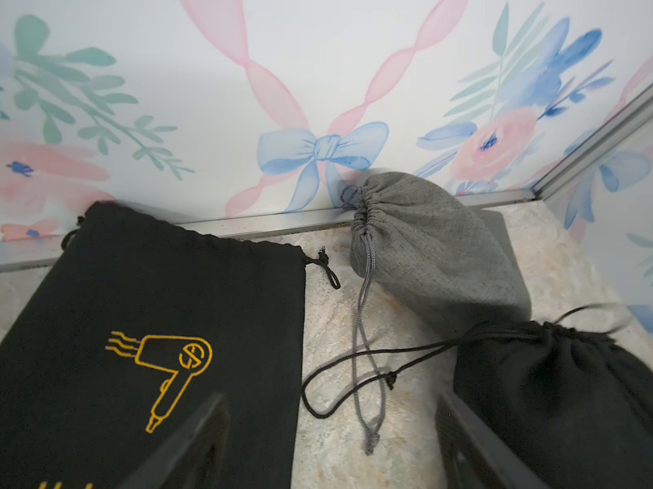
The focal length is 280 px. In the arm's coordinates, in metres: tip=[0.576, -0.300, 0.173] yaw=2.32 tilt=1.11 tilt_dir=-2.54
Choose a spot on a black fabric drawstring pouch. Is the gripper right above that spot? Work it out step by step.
Black fabric drawstring pouch: pixel (159, 321)
Spot straight below the gripper: (280, 433)
Offset right in the picture ≈ -0.102 m
Offset up in the picture ≈ 0.069 m
Picture right, in the arm's axes = (cos(yaw), sin(yaw)) = (cos(2.32), sin(2.32)) = (-0.681, 0.732)
Picture up, in the arm's axes = (-sin(yaw), cos(yaw)) = (-0.732, -0.681)
Move = offset right * picture right + offset up * picture up = -0.102 * (-0.681, 0.732) + 0.069 * (-0.732, -0.681) = (0.019, -0.122) m
Target = tip + move = (0.576, -0.300) + (0.019, -0.122) = (0.595, -0.422) m
Length of the move = sqrt(0.019^2 + (-0.122)^2) = 0.123 m
Lined up (within 0.02 m)? 0.123 >= 0.02, so no
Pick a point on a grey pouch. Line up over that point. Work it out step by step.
Grey pouch: pixel (433, 247)
Spot straight below the gripper: (280, 433)
Offset right in the picture ≈ 0.116 m
Offset up in the picture ≈ 0.131 m
Picture right, in the arm's axes = (cos(yaw), sin(yaw)) = (cos(2.32), sin(2.32)) = (-0.681, 0.732)
Picture up, in the arm's axes = (-sin(yaw), cos(yaw)) = (-0.732, -0.681)
Move = offset right * picture right + offset up * picture up = 0.116 * (-0.681, 0.732) + 0.131 * (-0.732, -0.681) = (-0.175, -0.004) m
Target = tip + move = (0.576, -0.300) + (-0.175, -0.004) = (0.401, -0.304) m
Length of the move = sqrt((-0.175)^2 + (-0.004)^2) = 0.175 m
Lined up already (within 0.02 m)? 0.175 >= 0.02, so no
